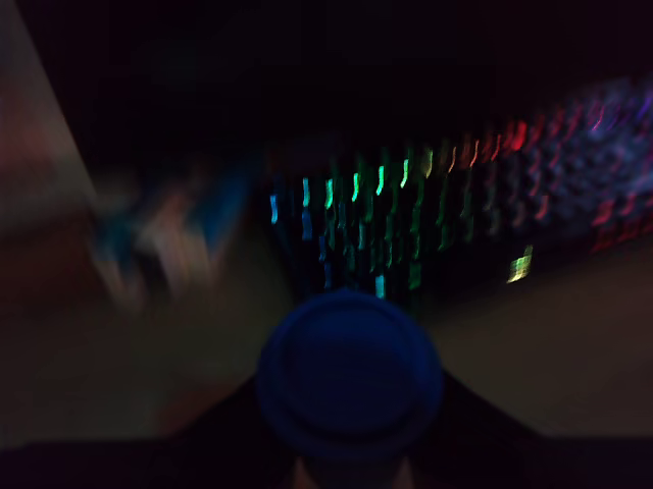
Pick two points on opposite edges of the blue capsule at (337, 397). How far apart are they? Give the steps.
Physical span ≈ 3.4 cm
Edges: (298, 451), (400, 311)
Span in the image = √((400 − 298)² + (451 − 311)²) = 173 px
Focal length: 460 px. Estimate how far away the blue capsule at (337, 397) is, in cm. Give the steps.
Depth = focal length × physical span ÷ span in the image = 460 × 3.4 ÷ 173 = 9.0 cm
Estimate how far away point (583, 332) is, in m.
0.282
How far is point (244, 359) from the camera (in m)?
0.262
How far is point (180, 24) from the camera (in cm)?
17.0
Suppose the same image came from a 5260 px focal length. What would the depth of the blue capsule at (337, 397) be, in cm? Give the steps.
Depth = focal length × physical span ÷ span in the image = 5260 × 3.4 ÷ 173 = 103.4 cm
